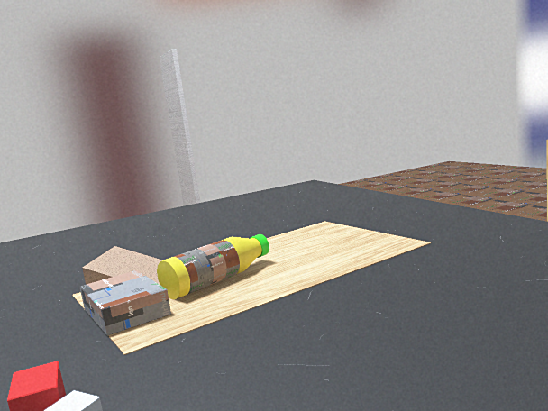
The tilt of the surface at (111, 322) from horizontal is 90°.
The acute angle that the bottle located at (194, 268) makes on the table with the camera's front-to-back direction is 47°.
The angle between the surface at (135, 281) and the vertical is 90°.
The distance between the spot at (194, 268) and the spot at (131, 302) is 93 mm.
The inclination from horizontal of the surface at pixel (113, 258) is 21°.
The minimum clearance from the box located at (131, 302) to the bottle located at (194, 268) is 14 mm.
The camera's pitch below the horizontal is 11°.
